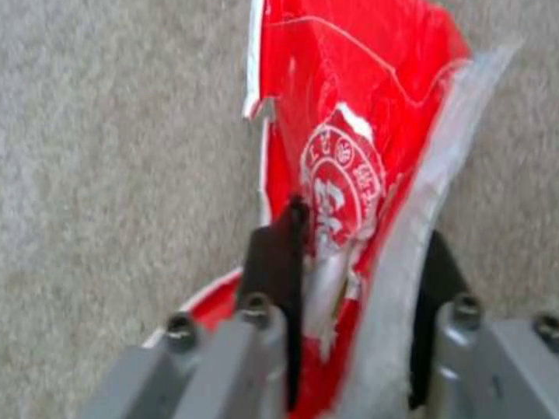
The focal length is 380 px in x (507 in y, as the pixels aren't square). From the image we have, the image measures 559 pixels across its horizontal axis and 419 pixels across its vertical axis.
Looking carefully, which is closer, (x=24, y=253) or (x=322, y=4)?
(x=322, y=4)

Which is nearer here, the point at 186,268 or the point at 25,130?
the point at 186,268

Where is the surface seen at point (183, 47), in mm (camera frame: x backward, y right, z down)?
(-184, -44, -57)

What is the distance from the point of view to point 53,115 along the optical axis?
18.8 cm

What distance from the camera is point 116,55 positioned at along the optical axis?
0.190m

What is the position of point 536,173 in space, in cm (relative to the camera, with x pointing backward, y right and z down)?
(-13.6, 9.7, -1.0)

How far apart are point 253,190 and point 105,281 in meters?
0.067

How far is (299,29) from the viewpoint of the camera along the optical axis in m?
0.124

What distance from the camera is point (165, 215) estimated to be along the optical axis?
16.1cm

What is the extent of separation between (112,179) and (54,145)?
1.39 inches

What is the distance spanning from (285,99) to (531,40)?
10.7cm

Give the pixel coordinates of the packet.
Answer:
(344, 127)

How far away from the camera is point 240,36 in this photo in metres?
0.179

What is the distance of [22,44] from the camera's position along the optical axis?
0.670 feet

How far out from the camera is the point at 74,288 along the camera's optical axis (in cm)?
16.1

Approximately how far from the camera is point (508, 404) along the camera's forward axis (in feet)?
0.216

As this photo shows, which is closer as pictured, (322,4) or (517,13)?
(322,4)

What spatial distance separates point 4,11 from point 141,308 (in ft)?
0.502
